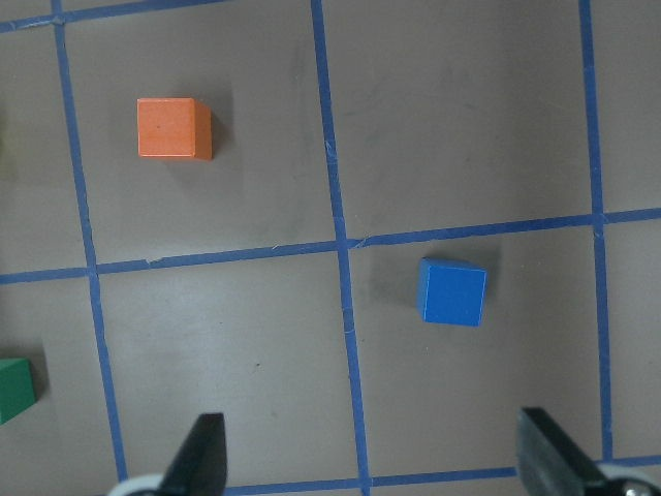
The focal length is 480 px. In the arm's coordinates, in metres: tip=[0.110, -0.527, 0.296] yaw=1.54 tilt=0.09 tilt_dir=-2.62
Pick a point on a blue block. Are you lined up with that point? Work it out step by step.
Blue block: pixel (450, 286)
Spot straight below the gripper: (361, 297)
Gap right in the image ≈ 0.075 m
Gap up in the image ≈ 0.016 m
Image right, in the arm's axes = (cos(yaw), sin(yaw)) = (cos(1.54), sin(1.54)) = (0.031, 1.000)
Image up, in the arm's axes = (-sin(yaw), cos(yaw)) = (-1.000, 0.031)
Move = gap right * image right + gap up * image up = 0.075 * (0.031, 1.000) + 0.016 * (-1.000, 0.031) = (-0.014, 0.075) m
Goal = tip + move = (0.110, -0.527) + (-0.014, 0.075) = (0.096, -0.452) m
Length of the move = sqrt((-0.014)^2 + 0.075^2) = 0.076 m
Lined up (within 0.02 m)? 0.076 >= 0.02, so no
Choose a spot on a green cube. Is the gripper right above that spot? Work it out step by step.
Green cube: pixel (17, 393)
Spot straight below the gripper: (361, 297)
Gap right in the image ≈ -0.334 m
Gap up in the image ≈ -0.083 m
Image right, in the arm's axes = (cos(yaw), sin(yaw)) = (cos(1.54), sin(1.54)) = (0.031, 1.000)
Image up, in the arm's axes = (-sin(yaw), cos(yaw)) = (-1.000, 0.031)
Move = gap right * image right + gap up * image up = -0.334 * (0.031, 1.000) + (-0.083) * (-1.000, 0.031) = (0.073, -0.337) m
Goal = tip + move = (0.110, -0.527) + (0.073, -0.337) = (0.183, -0.864) m
Length of the move = sqrt(0.073^2 + (-0.337)^2) = 0.345 m
Lined up (within 0.02 m)? 0.345 >= 0.02, so no
